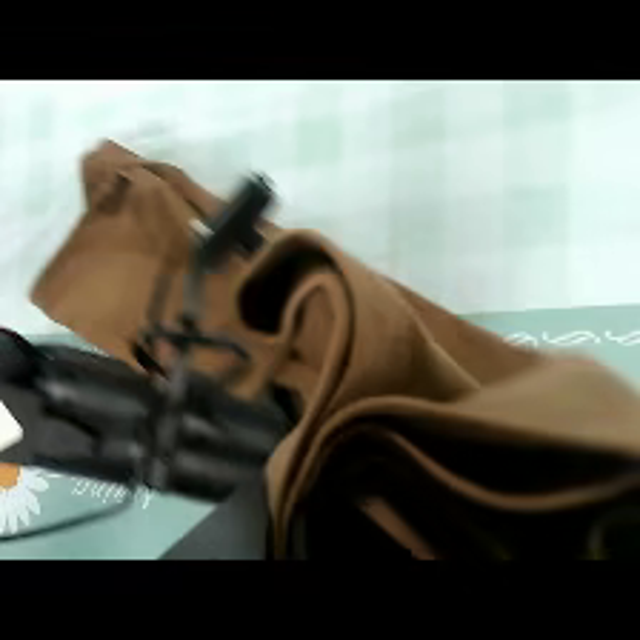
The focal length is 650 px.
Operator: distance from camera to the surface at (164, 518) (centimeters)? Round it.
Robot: Maybe 54 cm.
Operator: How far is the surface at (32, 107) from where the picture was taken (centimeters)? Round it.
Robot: Roughly 67 cm from the viewpoint.
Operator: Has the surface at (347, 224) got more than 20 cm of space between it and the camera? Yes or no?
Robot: yes
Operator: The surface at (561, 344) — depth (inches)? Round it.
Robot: Depth: 16 in.
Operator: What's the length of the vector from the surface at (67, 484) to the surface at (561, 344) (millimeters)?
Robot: My estimate is 431 mm.
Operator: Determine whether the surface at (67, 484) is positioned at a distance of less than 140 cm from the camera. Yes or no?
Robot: yes
